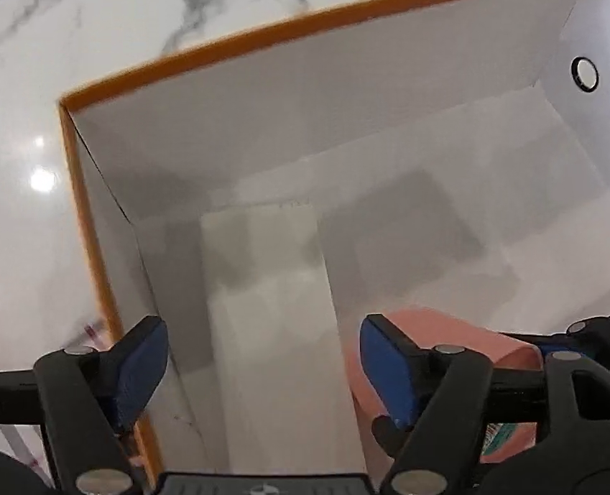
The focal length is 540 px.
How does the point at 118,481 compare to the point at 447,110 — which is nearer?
the point at 118,481

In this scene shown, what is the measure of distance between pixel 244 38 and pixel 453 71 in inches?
5.27

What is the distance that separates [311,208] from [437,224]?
0.076m

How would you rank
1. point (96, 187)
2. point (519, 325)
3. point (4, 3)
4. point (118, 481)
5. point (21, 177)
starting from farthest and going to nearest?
point (4, 3), point (21, 177), point (519, 325), point (96, 187), point (118, 481)

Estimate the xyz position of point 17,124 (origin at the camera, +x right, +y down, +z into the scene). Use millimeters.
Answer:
(-193, -80, 318)

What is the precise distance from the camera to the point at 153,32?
350 mm

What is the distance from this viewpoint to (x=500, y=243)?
0.290 m

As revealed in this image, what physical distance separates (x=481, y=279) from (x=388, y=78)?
0.118 m

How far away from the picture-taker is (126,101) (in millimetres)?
203

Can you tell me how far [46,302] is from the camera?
0.272 metres

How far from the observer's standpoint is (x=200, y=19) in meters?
0.356

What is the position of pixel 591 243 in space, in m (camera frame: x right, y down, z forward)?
(0.173, 0.001, 0.291)

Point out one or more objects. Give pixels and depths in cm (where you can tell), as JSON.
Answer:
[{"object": "open orange-rimmed box", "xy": [333, 14], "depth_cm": 20.9}, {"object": "flat white box", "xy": [268, 281], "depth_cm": 24.8}, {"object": "pink container", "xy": [476, 341]}]

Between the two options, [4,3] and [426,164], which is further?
[4,3]

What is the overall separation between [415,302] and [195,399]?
0.121m

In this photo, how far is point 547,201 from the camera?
0.301 metres

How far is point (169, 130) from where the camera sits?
9.08 inches

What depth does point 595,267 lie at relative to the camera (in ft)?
0.934
